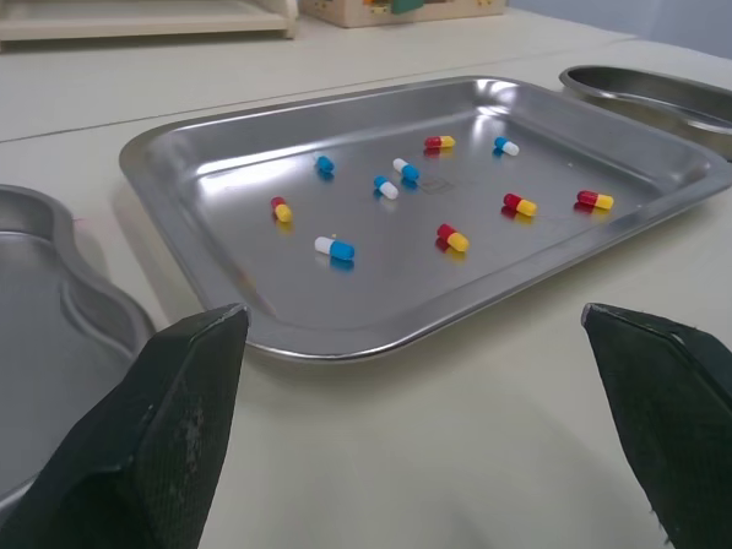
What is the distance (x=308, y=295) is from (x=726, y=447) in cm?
15.0

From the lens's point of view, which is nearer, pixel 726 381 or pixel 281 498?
pixel 726 381

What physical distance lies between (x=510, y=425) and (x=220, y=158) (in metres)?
0.222

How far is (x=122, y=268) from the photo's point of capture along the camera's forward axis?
0.192 m

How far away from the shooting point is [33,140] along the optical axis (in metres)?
0.292

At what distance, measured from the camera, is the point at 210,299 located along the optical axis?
0.510 ft

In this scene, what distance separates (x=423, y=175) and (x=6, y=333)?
21.6cm

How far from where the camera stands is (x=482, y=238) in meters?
0.235

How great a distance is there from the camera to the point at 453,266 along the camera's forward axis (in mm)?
214

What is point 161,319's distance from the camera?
6.80 inches

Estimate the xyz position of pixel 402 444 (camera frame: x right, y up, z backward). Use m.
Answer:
(0.011, -0.049, -0.140)

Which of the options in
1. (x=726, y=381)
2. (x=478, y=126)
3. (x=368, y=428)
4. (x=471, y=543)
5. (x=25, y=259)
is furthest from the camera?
(x=478, y=126)

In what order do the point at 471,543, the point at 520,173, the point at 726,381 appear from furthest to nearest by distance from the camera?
the point at 520,173 > the point at 471,543 > the point at 726,381

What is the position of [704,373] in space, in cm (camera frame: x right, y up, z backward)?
(4.8, -1.4, -6.6)

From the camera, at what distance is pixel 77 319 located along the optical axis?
0.165 m

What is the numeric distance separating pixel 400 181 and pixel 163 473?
0.237m

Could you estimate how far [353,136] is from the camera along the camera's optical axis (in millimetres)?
330

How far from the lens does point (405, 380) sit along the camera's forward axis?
158 mm

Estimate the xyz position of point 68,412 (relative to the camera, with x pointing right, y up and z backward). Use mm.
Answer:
(-82, -38, -134)

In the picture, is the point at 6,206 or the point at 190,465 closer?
the point at 190,465

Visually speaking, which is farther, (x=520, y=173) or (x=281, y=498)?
(x=520, y=173)

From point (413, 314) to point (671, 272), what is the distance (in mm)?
135

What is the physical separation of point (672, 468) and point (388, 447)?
8.1 centimetres
